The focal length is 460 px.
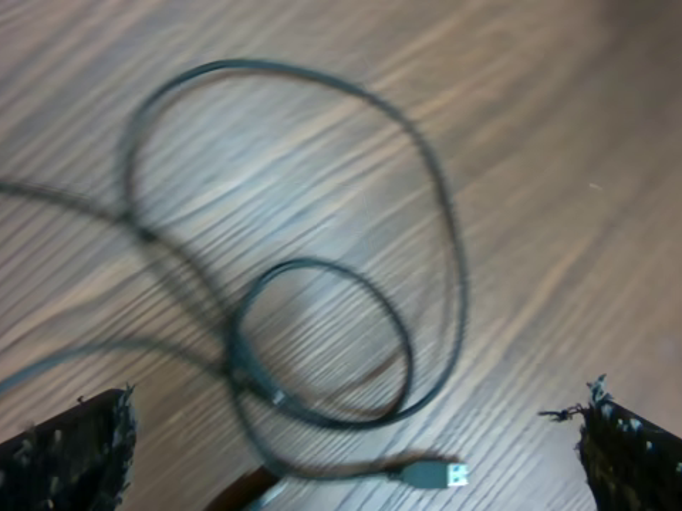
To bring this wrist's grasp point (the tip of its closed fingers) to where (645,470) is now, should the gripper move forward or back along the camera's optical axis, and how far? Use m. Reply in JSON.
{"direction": "back", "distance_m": 0.023}

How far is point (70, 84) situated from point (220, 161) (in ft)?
0.271

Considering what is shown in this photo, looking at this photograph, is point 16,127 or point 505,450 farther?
point 505,450

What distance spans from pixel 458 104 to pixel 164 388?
0.232 m

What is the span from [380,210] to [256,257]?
0.246 feet

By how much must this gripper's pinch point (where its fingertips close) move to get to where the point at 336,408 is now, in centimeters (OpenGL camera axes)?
(-0.6, -5.2, -16.5)

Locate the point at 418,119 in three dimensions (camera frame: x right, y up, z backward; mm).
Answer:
(46, 81, -273)

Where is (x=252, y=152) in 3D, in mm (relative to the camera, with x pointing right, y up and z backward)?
(-48, 56, -256)

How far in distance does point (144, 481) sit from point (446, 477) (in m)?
0.164

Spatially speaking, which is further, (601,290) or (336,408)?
(601,290)

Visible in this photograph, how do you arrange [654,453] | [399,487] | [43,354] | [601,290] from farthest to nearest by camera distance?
[601,290]
[399,487]
[43,354]
[654,453]

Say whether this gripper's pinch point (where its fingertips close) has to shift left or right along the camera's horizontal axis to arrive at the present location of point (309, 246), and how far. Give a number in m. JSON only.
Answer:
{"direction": "left", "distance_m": 0.021}

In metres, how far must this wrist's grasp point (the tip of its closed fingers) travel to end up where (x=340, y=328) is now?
0.166

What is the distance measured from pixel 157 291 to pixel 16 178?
0.286ft

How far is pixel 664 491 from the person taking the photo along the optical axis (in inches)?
2.68

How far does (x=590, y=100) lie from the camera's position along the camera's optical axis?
295 mm

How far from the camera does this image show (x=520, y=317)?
0.924 feet

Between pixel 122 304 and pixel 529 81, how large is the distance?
272mm

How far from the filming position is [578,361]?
288 mm

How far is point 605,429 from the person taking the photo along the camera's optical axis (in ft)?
0.277

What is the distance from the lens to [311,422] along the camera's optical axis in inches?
10.12

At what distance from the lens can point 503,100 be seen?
28.4 centimetres

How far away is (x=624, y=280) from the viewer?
0.971 ft

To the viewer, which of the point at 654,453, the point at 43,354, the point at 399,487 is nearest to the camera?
the point at 654,453

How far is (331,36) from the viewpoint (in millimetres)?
266

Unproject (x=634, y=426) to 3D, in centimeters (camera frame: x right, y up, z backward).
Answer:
(5.1, -3.0, -7.6)

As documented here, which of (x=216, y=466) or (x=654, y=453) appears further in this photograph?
(x=216, y=466)
